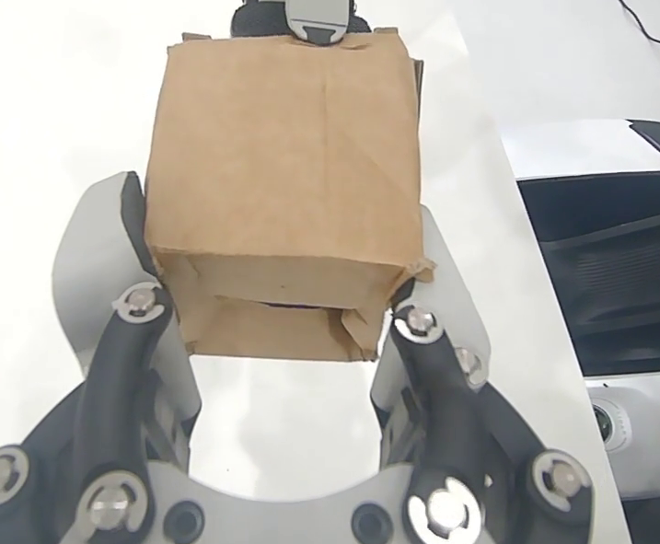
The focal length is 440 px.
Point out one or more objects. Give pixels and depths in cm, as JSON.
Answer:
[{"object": "carton", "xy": [283, 164], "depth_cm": 10.7}]

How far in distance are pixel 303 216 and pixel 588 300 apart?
776mm

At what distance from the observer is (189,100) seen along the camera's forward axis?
0.113 m

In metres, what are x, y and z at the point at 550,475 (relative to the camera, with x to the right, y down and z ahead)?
(0.037, 0.034, 0.080)

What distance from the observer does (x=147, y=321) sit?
0.084m

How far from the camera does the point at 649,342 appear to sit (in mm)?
795

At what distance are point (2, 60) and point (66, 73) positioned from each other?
0.279 feet

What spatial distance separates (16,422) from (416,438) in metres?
0.350

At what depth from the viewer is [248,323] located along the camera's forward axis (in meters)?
0.137

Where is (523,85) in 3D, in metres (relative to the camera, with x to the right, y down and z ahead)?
(0.577, -0.553, 1.299)

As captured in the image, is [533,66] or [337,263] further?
[533,66]

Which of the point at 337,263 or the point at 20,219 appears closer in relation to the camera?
the point at 337,263

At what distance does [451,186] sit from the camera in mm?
433

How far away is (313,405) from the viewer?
346mm

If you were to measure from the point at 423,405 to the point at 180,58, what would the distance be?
0.110m

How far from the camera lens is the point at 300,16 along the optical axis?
13.4 centimetres

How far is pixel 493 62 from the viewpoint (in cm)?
132.6

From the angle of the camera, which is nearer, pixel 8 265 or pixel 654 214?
pixel 8 265
